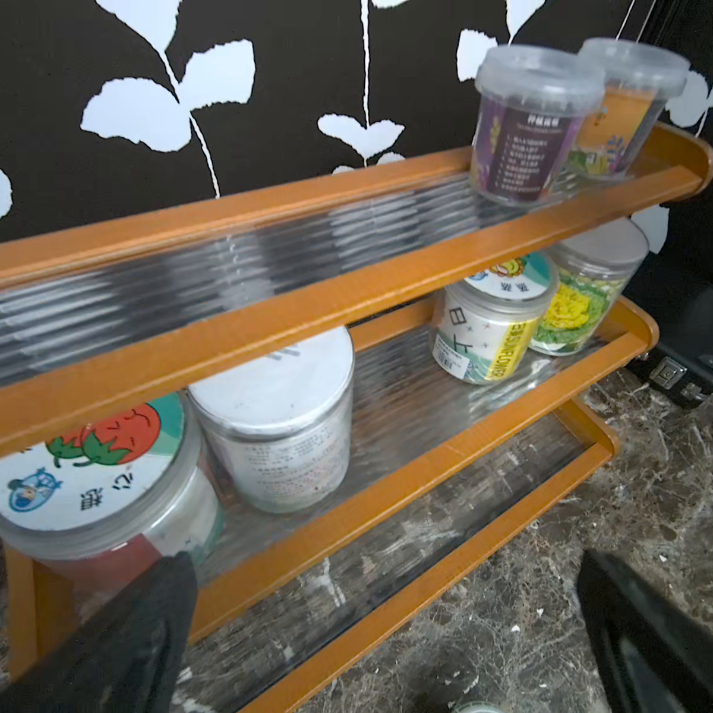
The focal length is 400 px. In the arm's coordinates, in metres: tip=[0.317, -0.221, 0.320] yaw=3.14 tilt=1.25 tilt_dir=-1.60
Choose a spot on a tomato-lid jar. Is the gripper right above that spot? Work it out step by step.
Tomato-lid jar: pixel (102, 501)
Spot straight below the gripper: (352, 709)
Offset right in the picture ~ -0.110 m
Offset up in the picture ~ 0.041 m
Picture right, in the arm's axes = (cos(yaw), sin(yaw)) = (cos(3.14), sin(3.14)) = (-1.000, 0.002)
Picture up, in the arm's axes = (-sin(yaw), cos(yaw)) = (-0.002, -1.000)
Move = offset right * picture right + offset up * picture up = -0.110 * (-1.000, 0.002) + 0.041 * (-0.002, -1.000) = (0.110, -0.041) m
Target = tip + move = (0.317, -0.221) + (0.110, -0.041) = (0.427, -0.262) m
Distance to move = sqrt(0.110**2 + (-0.041)**2) = 0.117 m
Lined up (within 0.02 m)? 0.117 >= 0.02, so no
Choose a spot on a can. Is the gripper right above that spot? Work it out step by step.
Can: pixel (273, 407)
Spot straight below the gripper: (352, 709)
Offset right in the picture ~ -0.048 m
Offset up in the picture ~ 0.079 m
Picture right, in the arm's axes = (cos(yaw), sin(yaw)) = (cos(3.14), sin(3.14)) = (-1.000, 0.002)
Picture up, in the arm's axes = (-sin(yaw), cos(yaw)) = (-0.002, -1.000)
Move = offset right * picture right + offset up * picture up = -0.048 * (-1.000, 0.002) + 0.079 * (-0.002, -1.000) = (0.048, -0.079) m
Target = tip + move = (0.317, -0.221) + (0.048, -0.079) = (0.365, -0.300) m
Distance to move = sqrt(0.048**2 + (-0.079)**2) = 0.092 m
Lined up (within 0.02 m)? 0.092 >= 0.02, so no
